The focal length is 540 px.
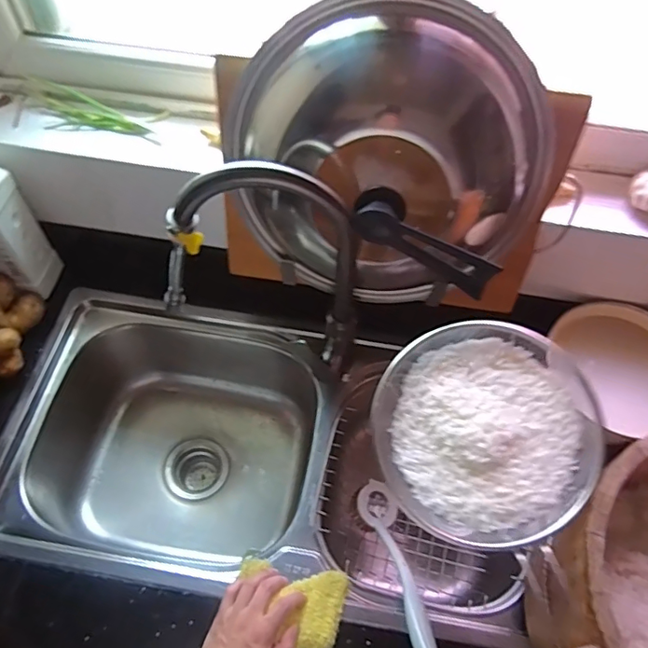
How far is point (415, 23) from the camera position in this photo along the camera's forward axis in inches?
22.74

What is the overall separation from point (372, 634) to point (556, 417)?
340 millimetres

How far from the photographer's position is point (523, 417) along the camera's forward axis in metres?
0.525

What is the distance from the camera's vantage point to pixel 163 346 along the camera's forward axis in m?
0.921

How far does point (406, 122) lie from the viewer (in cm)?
63.3

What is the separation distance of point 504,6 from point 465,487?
2.407ft

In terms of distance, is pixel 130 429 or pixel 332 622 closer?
pixel 332 622

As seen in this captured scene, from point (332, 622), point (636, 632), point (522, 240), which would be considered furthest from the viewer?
point (522, 240)

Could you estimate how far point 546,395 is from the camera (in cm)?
52.8

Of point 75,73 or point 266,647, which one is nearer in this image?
point 266,647

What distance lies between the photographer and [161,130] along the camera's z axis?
0.734 m

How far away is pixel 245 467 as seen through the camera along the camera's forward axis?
3.027 feet

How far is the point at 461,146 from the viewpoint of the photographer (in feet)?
2.078

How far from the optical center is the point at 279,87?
1.969ft

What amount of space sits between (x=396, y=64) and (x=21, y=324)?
63.5 centimetres

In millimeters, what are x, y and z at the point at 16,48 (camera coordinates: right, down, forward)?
(-412, -366, 743)

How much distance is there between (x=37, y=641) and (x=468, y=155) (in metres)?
0.758

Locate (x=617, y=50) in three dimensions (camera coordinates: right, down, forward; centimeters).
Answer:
(41.5, -38.4, 79.9)

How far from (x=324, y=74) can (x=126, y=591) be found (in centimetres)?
64.4

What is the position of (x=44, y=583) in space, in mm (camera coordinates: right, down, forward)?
(-345, 319, 633)

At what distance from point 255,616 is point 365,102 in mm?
591

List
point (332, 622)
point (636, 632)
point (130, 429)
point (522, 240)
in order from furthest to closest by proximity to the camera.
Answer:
1. point (130, 429)
2. point (522, 240)
3. point (332, 622)
4. point (636, 632)
